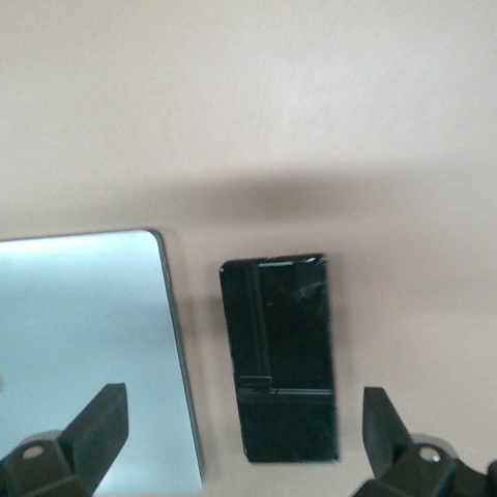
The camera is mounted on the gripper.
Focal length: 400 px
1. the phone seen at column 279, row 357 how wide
around 68 millimeters
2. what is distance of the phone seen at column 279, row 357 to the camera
around 277 millimeters
